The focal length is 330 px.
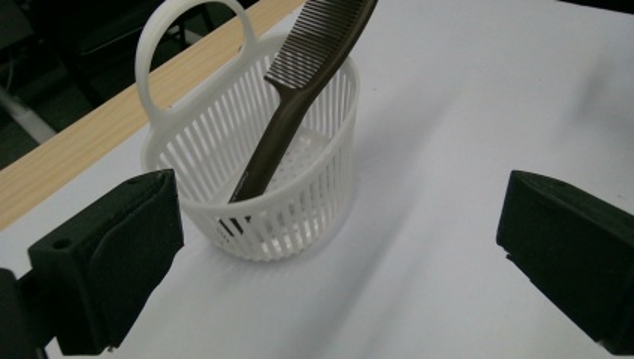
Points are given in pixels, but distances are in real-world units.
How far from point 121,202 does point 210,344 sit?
16.0 cm

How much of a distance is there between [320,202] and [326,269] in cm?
5.0

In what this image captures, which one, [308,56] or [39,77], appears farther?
[39,77]

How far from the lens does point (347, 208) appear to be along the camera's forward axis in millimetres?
248

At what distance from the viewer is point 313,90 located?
8.01 inches

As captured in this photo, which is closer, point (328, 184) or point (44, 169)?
point (328, 184)

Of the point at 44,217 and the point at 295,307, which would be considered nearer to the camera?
the point at 295,307

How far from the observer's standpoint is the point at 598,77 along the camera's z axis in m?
0.323

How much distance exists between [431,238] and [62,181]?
33.5 cm

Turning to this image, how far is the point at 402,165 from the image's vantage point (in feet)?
0.888

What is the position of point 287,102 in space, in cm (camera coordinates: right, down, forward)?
(-1.9, -4.9, 20.7)

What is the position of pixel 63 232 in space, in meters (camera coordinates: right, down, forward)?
(-0.048, 0.010, 0.061)

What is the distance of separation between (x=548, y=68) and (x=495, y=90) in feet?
0.235

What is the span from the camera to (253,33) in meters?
0.211

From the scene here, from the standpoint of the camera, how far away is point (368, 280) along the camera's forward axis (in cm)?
21.6

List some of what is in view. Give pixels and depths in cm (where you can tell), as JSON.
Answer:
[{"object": "comb", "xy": [295, 112], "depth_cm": 20.7}, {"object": "loop handle", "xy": [160, 45]}]

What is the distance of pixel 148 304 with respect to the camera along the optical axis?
0.214 m

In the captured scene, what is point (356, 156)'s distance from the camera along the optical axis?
0.916 feet
